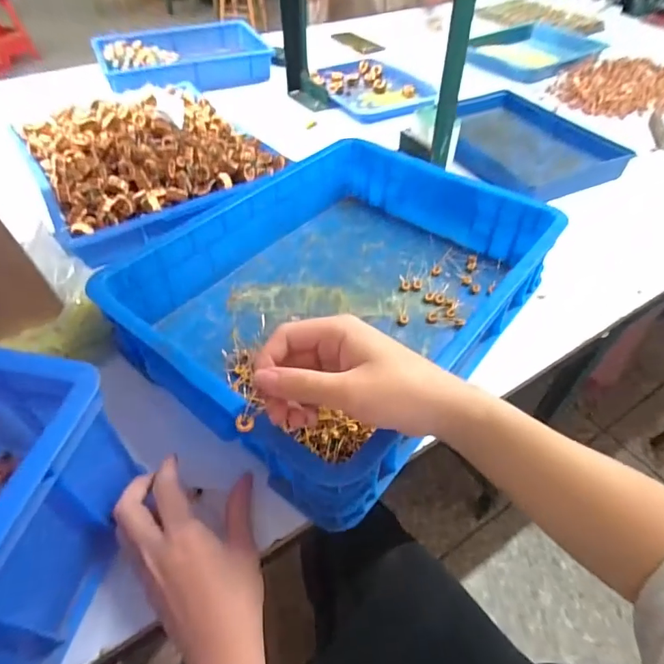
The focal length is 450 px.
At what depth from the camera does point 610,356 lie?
122.1 cm

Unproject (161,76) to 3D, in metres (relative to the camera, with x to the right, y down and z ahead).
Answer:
(-0.360, -0.541, 0.944)

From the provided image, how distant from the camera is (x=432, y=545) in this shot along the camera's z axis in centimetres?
105.1

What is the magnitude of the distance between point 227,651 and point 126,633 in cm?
8.4

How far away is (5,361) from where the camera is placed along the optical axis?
11.76 inches

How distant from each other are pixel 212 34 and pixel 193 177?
2.356ft

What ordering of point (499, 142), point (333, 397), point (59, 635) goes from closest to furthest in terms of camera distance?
point (333, 397), point (59, 635), point (499, 142)

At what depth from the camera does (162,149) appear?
2.069 ft

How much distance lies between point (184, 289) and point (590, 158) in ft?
2.237

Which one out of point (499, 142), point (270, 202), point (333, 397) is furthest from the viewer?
point (499, 142)

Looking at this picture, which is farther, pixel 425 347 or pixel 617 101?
pixel 617 101

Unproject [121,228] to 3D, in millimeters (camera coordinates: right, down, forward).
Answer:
(-272, -133, 576)

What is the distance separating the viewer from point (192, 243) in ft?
1.636

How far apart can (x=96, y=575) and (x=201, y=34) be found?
120.3 centimetres

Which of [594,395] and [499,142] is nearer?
[499,142]

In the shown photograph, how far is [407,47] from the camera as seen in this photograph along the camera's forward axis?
1.139 metres

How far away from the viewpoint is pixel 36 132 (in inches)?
28.03

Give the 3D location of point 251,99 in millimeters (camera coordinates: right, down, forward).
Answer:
(-176, -510, 979)

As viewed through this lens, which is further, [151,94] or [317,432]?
[151,94]

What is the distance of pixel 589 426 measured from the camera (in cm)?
124.0

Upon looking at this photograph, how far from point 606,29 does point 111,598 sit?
1783mm

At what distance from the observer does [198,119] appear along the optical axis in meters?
0.730

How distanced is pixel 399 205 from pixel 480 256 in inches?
5.60
